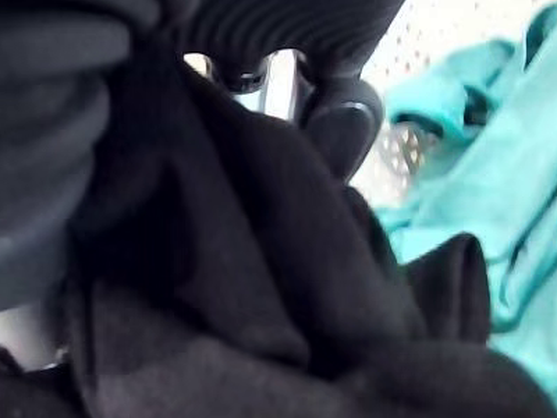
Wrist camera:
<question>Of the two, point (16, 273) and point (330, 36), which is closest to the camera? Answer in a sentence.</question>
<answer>Point (16, 273) is closer to the camera.</answer>
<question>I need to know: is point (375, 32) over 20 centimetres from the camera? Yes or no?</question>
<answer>No.</answer>
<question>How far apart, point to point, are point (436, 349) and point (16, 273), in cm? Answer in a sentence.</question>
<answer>They're about 6.8 centimetres apart.</answer>
